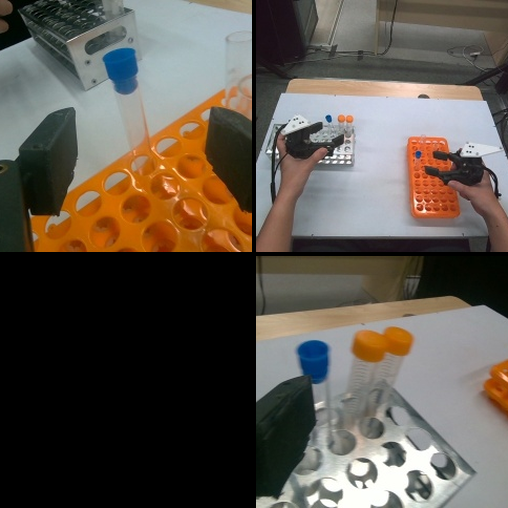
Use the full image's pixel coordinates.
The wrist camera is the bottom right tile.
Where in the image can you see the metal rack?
(446, 465)

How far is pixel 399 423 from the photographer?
6.50 inches

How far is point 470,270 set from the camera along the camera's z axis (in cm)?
129.6

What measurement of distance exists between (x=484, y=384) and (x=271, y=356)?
0.955 feet

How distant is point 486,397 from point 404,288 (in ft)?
5.787

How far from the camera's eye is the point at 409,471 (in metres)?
0.138

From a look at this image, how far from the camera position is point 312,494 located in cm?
11.8

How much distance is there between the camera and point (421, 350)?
382 mm

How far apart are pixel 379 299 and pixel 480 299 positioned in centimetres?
105.4

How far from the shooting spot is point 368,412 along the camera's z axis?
6.56 inches

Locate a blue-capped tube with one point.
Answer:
(314,361)

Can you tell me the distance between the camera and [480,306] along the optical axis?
600 millimetres

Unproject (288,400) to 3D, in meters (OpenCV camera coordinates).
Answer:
(-0.029, 0.006, 0.072)

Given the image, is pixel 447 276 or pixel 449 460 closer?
pixel 449 460

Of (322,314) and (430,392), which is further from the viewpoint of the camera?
(322,314)

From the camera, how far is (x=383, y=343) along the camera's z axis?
13.7 centimetres

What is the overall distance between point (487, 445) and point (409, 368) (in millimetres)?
147

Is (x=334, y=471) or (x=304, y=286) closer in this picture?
(x=334, y=471)

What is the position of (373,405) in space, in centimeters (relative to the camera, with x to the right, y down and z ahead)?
(-0.7, 1.8, 17.2)
